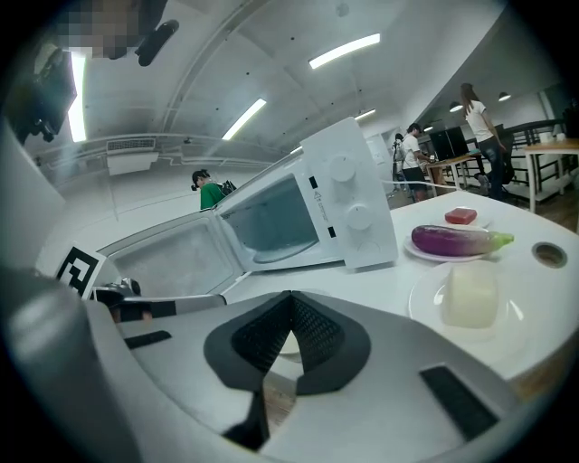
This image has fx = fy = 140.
**Question:** Tell me if the spot at (185,245) is farther away than the spot at (177,148).
**Answer:** Nope

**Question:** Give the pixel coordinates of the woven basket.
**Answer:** I don't see a woven basket.

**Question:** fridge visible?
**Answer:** Nope

**Question:** At which pixel can you see a microwave, and how far away, in cm?
**Answer:** (299,216), 56.3 centimetres

